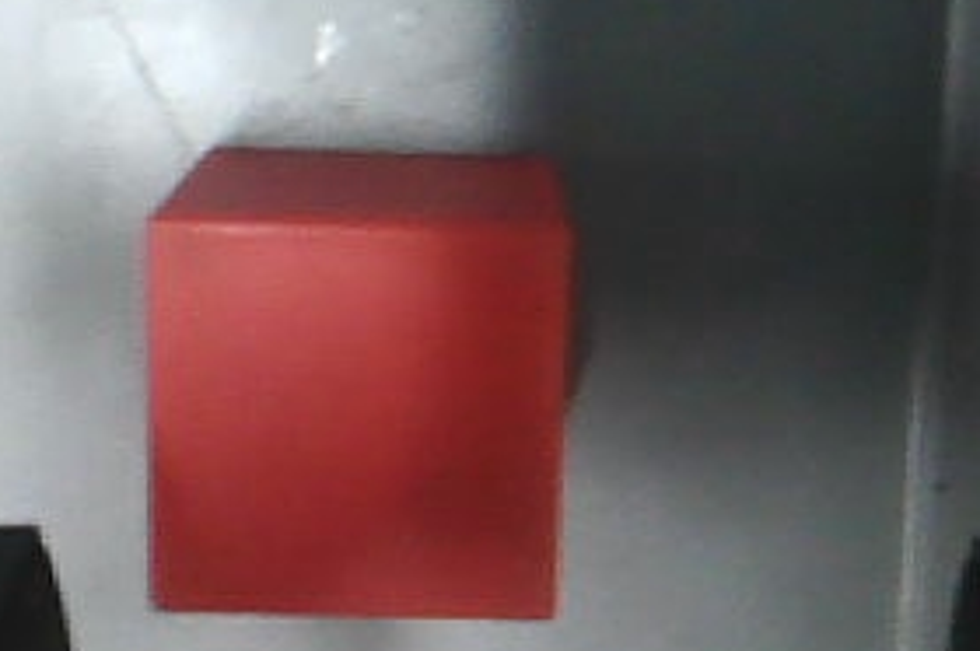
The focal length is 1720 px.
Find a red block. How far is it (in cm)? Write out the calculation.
Position in the image: (358, 323)
Endpoints: (152, 379), (565, 388)
Size in pixels = sqrt((565 - 152)^2 + (388 - 379)^2) = 413 px
True size: about 3.5 cm
Depth = focal length * true size / size in pixels = 1720 * 3.5 / 413 = 14.6 cm
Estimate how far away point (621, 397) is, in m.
0.183
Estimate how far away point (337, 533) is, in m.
0.148
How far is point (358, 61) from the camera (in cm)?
17.6
